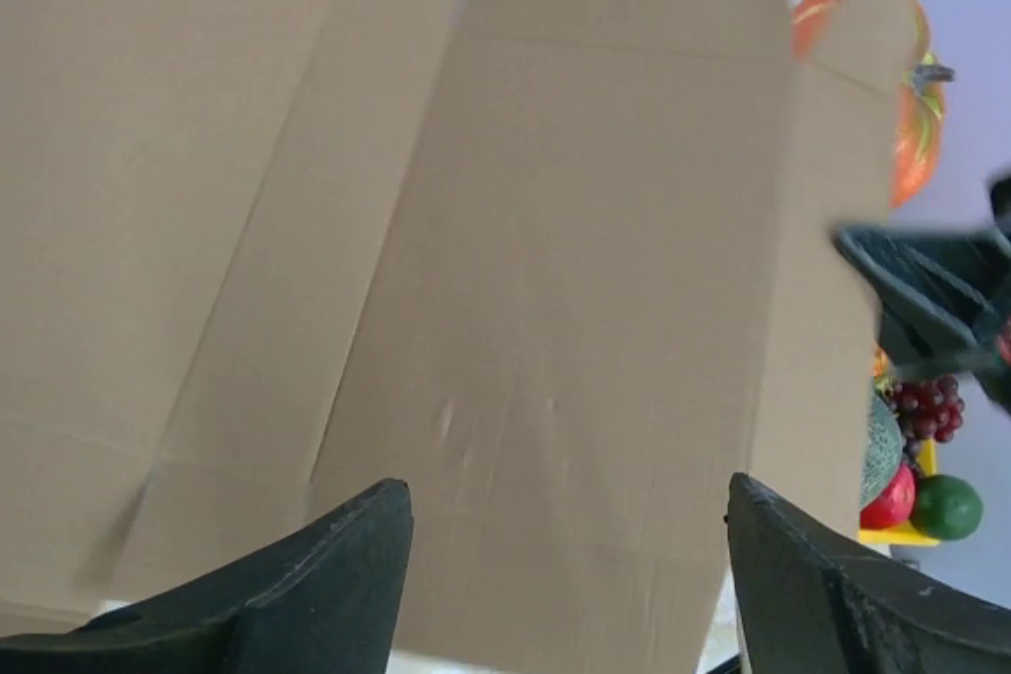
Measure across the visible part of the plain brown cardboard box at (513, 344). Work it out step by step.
True span ~ 35.2 cm
Opposite edges: (25, 344), (871, 344)
Span in pixels = 871 - 25 = 846 px
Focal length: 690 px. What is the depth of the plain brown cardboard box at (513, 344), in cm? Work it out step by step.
Distance from the camera = focal length * true span / span in pixels = 690 * 35.2 / 846 = 28.7 cm
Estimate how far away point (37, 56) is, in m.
0.259
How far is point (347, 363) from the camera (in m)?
0.322
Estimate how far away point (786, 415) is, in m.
0.304
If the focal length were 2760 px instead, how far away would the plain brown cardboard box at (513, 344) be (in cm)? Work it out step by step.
Distance from the camera = focal length * true span / span in pixels = 2760 * 35.2 / 846 = 114.8 cm
